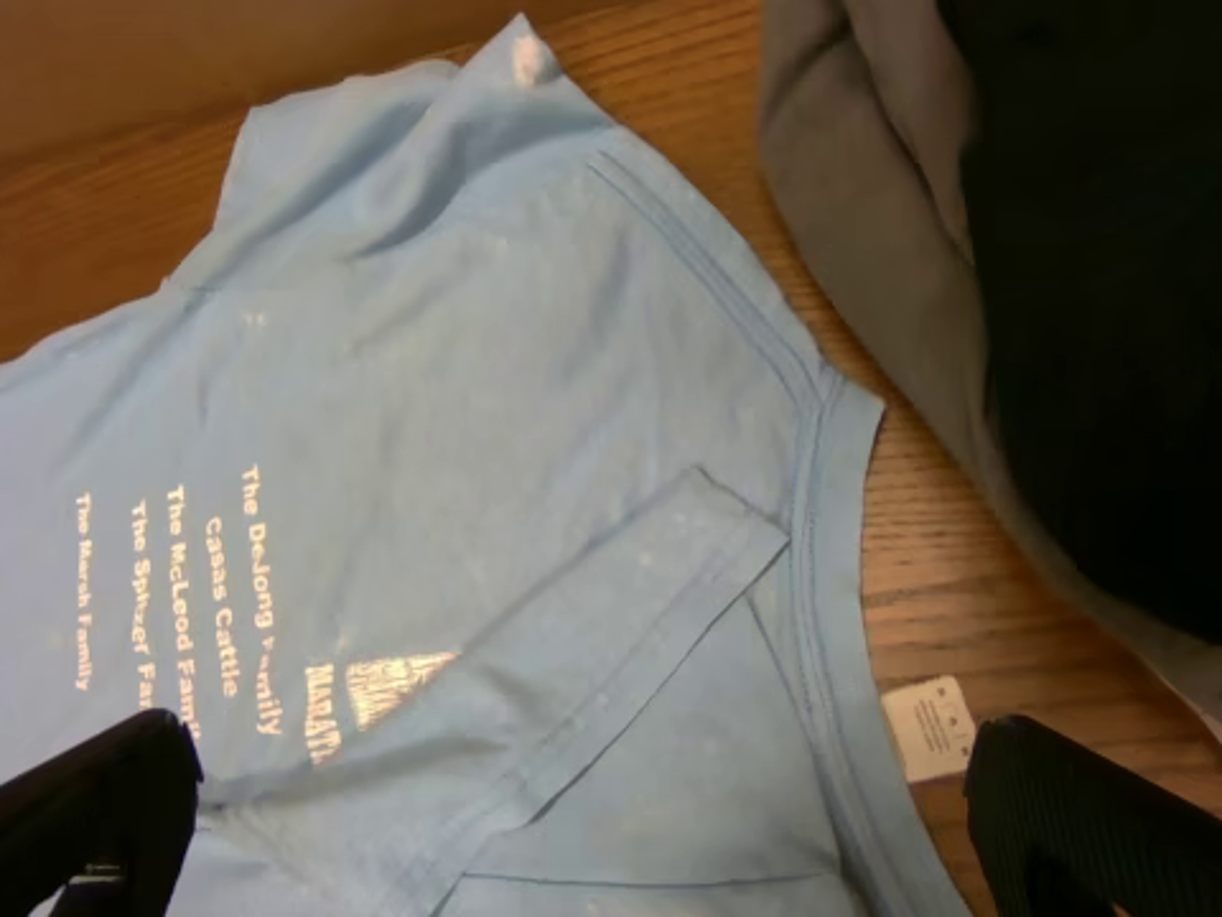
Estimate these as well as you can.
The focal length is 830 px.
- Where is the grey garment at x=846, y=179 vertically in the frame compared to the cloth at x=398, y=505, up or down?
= up
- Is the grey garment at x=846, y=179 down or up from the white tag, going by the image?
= up
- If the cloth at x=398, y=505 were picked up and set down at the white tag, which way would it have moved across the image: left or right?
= right
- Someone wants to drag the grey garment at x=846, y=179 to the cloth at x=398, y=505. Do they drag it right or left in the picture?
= left
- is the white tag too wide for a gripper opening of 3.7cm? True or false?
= false
